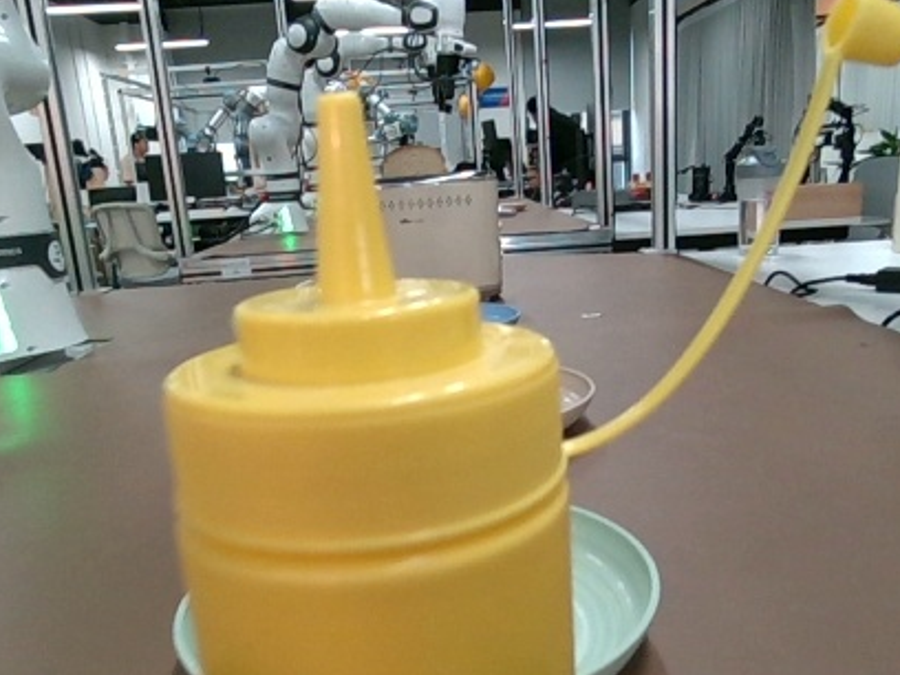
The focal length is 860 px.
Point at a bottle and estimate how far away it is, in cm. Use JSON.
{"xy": [371, 457], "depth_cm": 11.1}
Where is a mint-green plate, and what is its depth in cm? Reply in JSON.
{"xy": [612, 568], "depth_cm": 38.4}
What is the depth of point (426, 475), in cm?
11.2
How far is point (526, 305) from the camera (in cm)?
119.3
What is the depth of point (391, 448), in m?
0.110
